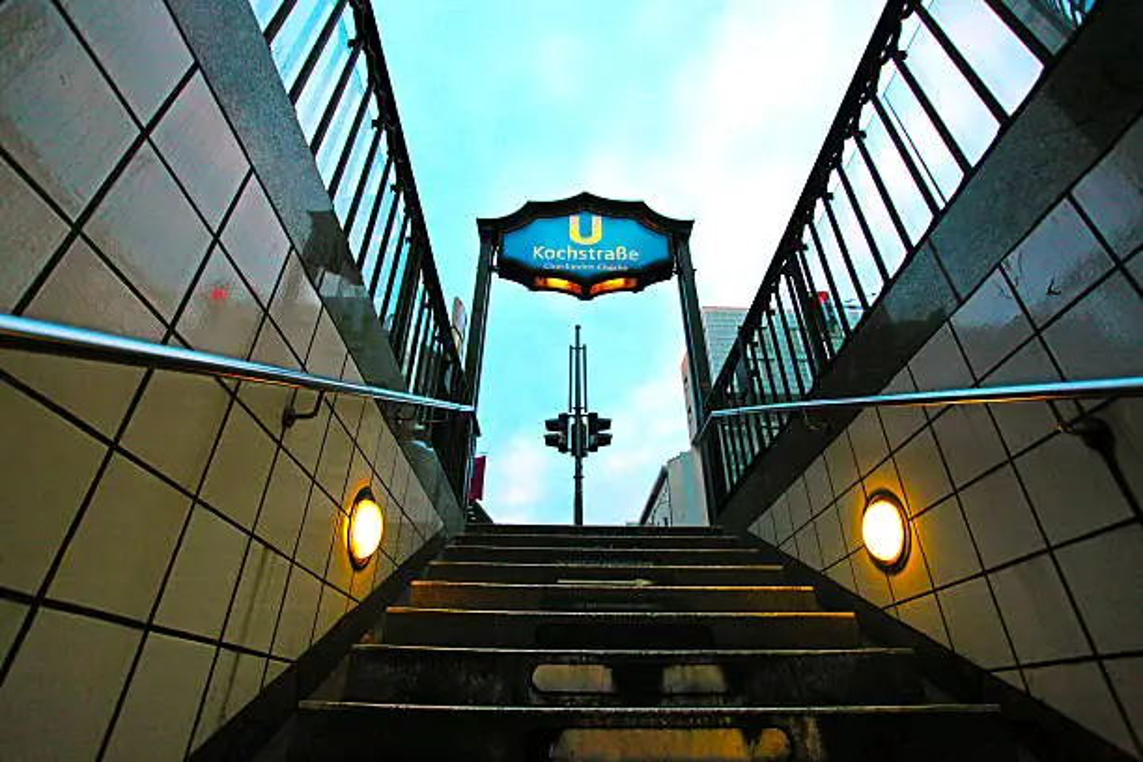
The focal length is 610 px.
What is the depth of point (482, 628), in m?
2.137
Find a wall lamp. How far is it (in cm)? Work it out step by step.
Location: (886, 531)
Edge pixels: (880, 492), (893, 572)
Size in the image = sqrt((893 - 880)**2 + (572 - 492)**2) = 81 px
Actual size ~ 29.0 cm
Distance = focal length * actual size / size in the image = 610 * 29.0 / 81 = 218.4 cm
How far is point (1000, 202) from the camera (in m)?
1.762
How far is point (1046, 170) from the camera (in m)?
1.623
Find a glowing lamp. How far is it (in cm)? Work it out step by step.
Location: (365, 529)
Edge pixels: (359, 570), (368, 490)
Size in the image = sqrt((368 - 359)**2 + (570 - 490)**2) = 81 px
Actual size ~ 29.4 cm
Distance = focal length * actual size / size in the image = 610 * 29.4 / 81 = 221.4 cm
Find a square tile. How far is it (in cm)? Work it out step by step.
Location: (150, 232)
Edge pixels: (131, 159), (172, 316)
Size in the image = sqrt((172 - 131)**2 + (316 - 159)**2) = 162 px
Actual size ~ 34.5 cm
Distance = focal length * actual size / size in the image = 610 * 34.5 / 162 = 129.9 cm
